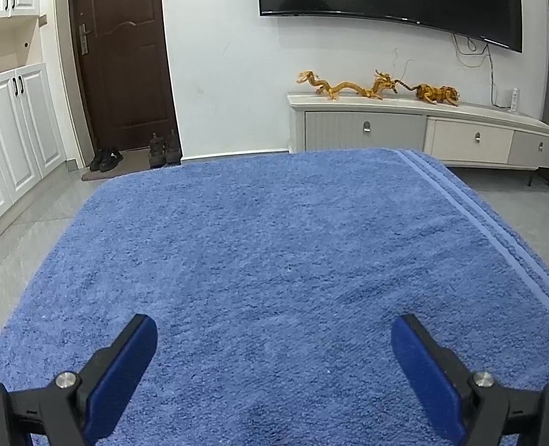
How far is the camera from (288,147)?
161.2 centimetres

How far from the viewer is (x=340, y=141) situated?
129.2 cm

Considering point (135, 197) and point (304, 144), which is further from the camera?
point (304, 144)

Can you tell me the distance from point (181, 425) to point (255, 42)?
60.33 inches

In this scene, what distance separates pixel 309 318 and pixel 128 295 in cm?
16.5

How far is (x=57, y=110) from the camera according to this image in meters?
1.72

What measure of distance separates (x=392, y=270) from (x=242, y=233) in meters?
0.16

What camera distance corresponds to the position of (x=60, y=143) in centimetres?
184.0

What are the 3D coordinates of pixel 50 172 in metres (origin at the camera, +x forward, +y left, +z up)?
(1.744, 1.639, 0.378)

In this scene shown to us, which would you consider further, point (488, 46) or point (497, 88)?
point (497, 88)

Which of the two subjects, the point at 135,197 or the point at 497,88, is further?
the point at 497,88

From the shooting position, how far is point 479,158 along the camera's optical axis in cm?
133.2

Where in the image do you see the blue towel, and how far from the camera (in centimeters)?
(279, 293), 24.9 centimeters

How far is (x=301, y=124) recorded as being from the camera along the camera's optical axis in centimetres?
124.6

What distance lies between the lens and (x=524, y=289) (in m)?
0.22

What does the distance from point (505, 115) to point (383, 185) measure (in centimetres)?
159.5

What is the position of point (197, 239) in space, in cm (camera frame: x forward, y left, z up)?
(32.2, 8.4, -1.7)

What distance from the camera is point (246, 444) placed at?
0.468 ft
